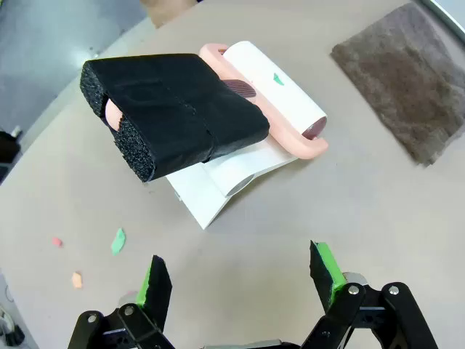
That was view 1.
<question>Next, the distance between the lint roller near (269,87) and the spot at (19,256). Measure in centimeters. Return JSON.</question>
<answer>{"value_cm": 39.0}</answer>
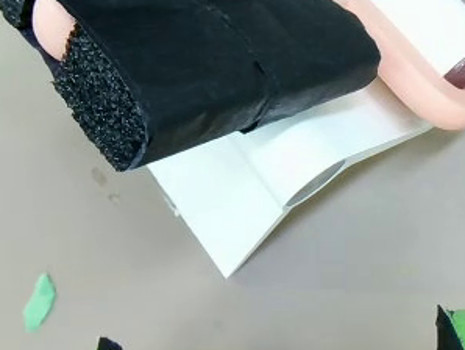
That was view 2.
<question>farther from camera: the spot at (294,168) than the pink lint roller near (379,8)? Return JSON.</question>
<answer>{"value": false}</answer>
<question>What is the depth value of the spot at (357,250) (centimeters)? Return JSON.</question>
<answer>{"value_cm": 23.9}</answer>
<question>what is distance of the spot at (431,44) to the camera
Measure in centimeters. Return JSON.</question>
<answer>{"value_cm": 18.1}</answer>
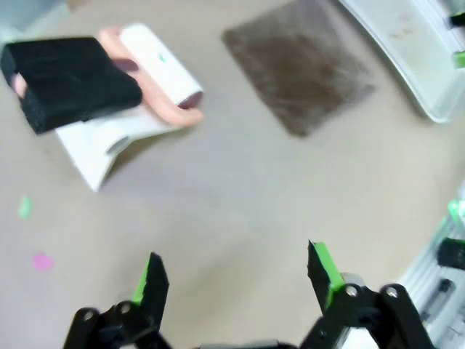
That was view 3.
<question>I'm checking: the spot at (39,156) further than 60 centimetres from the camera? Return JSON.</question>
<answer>{"value": false}</answer>
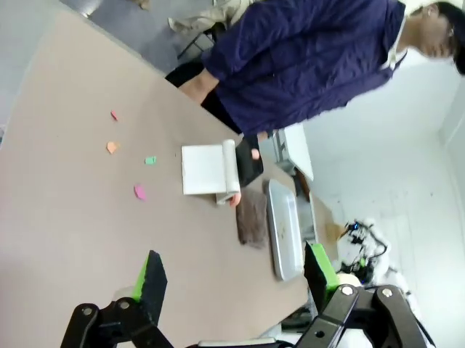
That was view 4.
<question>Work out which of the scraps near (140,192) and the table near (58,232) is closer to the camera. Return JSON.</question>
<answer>{"value": "table"}</answer>
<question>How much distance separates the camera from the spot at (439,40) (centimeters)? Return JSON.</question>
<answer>{"value_cm": 51.4}</answer>
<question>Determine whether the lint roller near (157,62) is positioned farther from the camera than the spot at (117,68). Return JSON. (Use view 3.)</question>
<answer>{"value": true}</answer>
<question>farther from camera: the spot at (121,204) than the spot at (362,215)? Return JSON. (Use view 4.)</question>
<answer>{"value": false}</answer>
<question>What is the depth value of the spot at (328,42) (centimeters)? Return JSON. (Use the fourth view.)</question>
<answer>{"value_cm": 62.5}</answer>
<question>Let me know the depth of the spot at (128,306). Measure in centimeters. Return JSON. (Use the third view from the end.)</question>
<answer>{"value_cm": 25.7}</answer>
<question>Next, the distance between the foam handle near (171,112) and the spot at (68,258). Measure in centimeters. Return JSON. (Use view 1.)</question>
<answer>{"value_cm": 25.8}</answer>
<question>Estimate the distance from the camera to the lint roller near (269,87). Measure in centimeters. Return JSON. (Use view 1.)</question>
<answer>{"value_cm": 18.8}</answer>
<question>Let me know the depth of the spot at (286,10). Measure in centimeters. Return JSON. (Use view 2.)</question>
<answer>{"value_cm": 14.4}</answer>
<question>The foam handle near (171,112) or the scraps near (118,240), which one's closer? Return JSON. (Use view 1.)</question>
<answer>{"value": "foam handle"}</answer>
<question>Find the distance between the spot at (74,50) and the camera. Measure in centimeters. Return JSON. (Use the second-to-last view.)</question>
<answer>{"value_cm": 14.7}</answer>
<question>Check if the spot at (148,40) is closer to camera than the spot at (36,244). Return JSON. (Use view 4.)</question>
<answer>{"value": false}</answer>
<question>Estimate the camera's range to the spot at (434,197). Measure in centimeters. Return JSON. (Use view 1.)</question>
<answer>{"value_cm": 22.4}</answer>
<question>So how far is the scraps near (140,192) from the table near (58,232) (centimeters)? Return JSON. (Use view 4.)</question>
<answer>{"value_cm": 16.2}</answer>
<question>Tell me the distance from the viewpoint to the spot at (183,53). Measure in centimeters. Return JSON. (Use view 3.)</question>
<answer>{"value_cm": 28.1}</answer>
